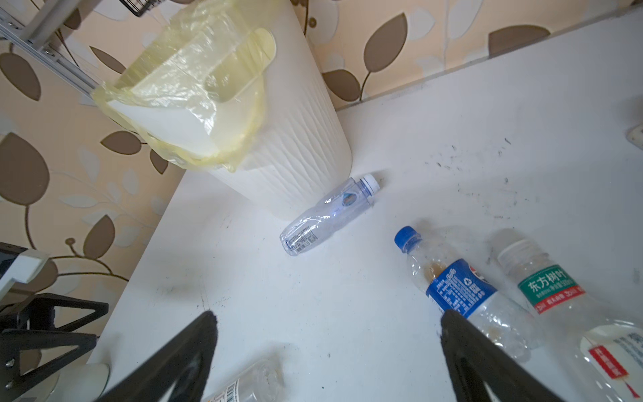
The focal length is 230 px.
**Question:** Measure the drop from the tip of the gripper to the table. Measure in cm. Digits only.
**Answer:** 23.2

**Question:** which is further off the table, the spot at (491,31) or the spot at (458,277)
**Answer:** spot at (458,277)

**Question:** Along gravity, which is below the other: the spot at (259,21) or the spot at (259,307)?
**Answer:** spot at (259,307)

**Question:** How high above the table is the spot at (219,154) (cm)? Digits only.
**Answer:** 21.6

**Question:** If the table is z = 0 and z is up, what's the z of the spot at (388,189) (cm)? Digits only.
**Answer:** 0.0

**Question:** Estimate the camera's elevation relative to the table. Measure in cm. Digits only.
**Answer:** 32.9

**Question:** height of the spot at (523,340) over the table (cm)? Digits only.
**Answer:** 5.9

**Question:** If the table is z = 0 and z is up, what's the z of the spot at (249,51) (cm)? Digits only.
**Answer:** 26.6

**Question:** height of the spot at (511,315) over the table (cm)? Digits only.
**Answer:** 5.9

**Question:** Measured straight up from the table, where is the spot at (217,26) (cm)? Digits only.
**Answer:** 29.7

